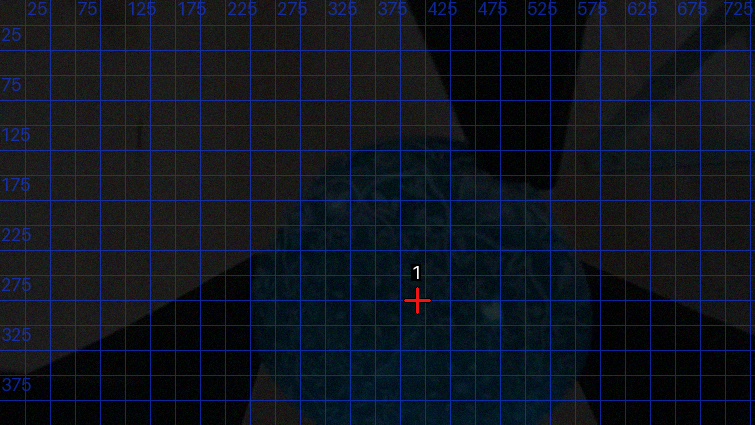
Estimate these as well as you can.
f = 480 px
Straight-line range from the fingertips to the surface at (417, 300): 2.5 cm.
